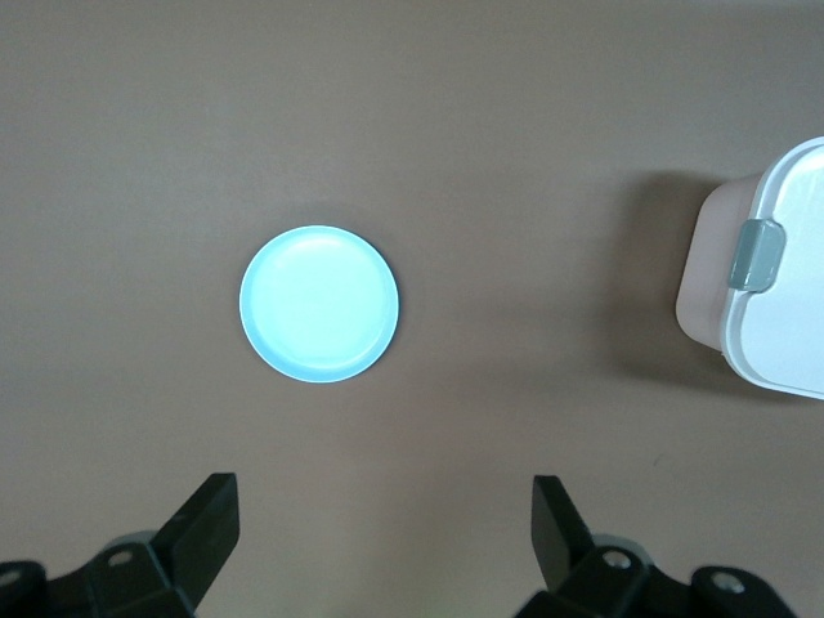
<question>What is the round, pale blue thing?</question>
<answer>It looks like a small plate or shallow dish.</answer>
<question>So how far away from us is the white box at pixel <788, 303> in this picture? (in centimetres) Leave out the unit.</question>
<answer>46.0</answer>
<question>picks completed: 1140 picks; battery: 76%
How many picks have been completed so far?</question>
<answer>1140 picks</answer>
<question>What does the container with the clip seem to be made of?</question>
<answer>It seems to be made of plastic.</answer>
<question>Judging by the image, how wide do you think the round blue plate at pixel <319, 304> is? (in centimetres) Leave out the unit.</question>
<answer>18.9</answer>
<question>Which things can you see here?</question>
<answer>I can see a light blue plate, a white lidded container with a grey clip, and two black gripper fingers on a plain surface.</answer>
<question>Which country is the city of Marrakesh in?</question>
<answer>Morocco</answer>
